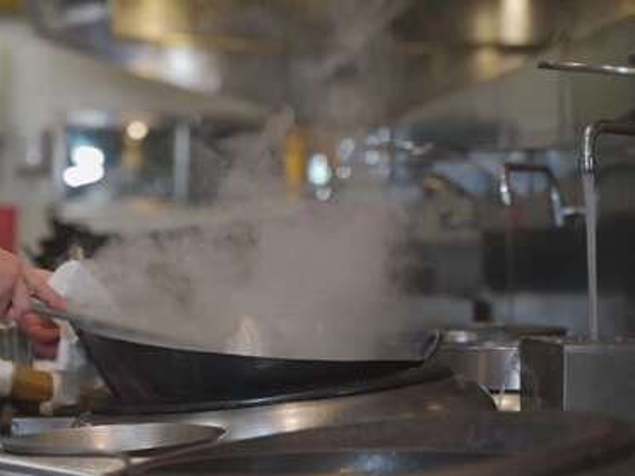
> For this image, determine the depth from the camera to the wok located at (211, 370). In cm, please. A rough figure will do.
218
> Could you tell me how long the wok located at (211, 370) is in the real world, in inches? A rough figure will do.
17
